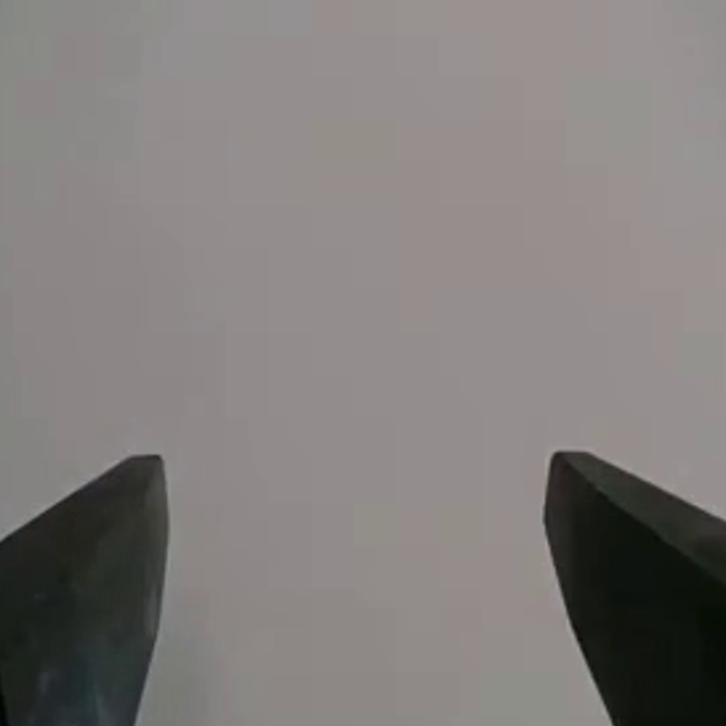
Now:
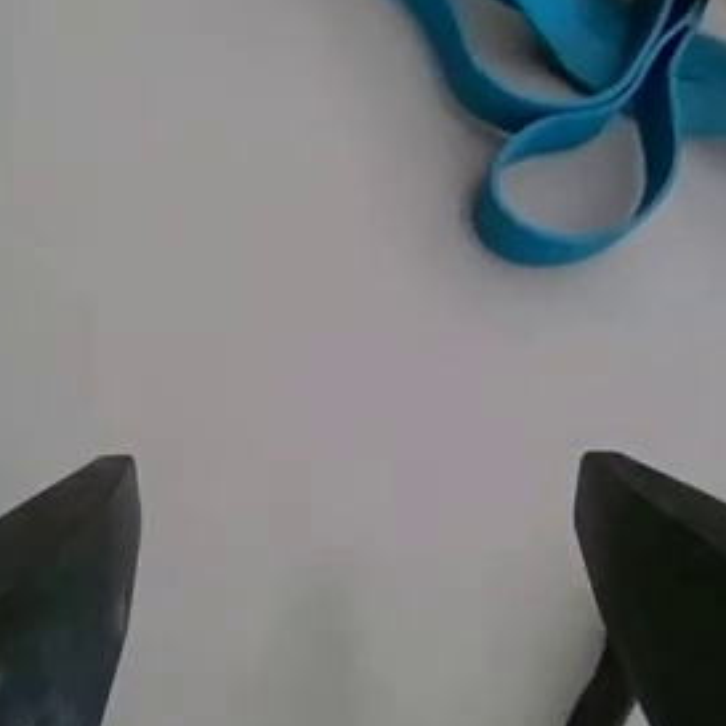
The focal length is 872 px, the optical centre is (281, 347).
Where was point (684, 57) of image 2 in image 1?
out of view
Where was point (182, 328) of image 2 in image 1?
out of view
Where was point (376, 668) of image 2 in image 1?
out of view
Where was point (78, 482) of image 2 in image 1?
on the gripper
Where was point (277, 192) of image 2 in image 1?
out of view
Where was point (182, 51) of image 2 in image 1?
out of view
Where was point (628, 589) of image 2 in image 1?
on the gripper
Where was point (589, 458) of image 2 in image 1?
on the gripper
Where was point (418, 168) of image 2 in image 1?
out of view
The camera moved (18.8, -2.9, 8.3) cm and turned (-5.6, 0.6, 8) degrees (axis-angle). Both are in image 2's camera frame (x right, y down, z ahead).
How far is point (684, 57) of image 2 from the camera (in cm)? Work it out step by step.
Match in image 1: out of view, so can't triangulate
Depth by eye ≈ 22.8 cm
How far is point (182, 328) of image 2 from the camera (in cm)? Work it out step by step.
Match in image 1: out of view, so can't triangulate
Depth by eye ≈ 18.7 cm
